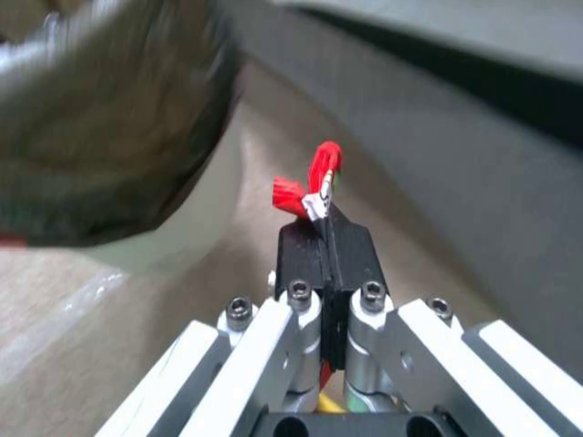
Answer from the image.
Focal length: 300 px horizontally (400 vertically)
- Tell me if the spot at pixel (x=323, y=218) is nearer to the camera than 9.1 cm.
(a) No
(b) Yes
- (a)
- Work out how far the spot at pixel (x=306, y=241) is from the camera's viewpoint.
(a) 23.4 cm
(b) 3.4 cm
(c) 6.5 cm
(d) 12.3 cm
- (d)
